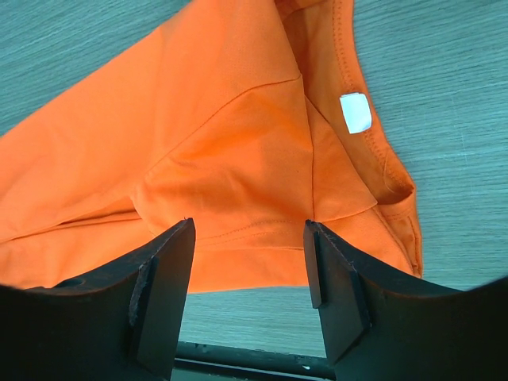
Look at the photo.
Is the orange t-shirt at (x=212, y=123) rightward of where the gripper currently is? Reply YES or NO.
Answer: NO
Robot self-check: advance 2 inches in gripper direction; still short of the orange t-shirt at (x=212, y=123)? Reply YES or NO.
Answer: YES
